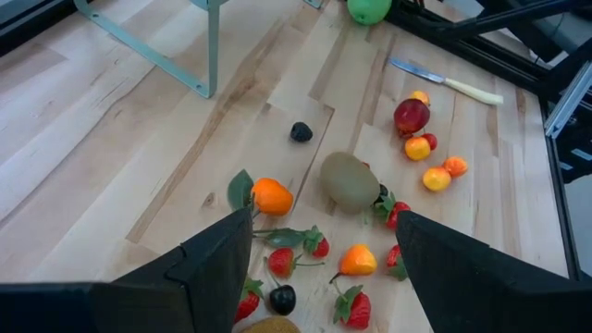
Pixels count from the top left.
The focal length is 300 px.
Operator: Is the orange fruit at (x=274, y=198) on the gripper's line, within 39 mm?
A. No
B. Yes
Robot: A
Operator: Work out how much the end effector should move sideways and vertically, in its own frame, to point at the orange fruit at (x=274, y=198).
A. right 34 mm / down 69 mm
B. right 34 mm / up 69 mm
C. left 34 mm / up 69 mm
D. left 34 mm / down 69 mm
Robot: D
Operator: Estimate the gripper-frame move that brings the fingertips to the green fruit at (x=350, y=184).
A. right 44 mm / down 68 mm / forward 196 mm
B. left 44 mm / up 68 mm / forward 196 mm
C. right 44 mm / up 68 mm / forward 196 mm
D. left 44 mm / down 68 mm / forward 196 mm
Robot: A
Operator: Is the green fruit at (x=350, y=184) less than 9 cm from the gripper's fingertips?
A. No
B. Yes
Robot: A
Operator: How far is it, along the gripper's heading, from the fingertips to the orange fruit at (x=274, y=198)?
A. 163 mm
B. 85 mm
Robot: A
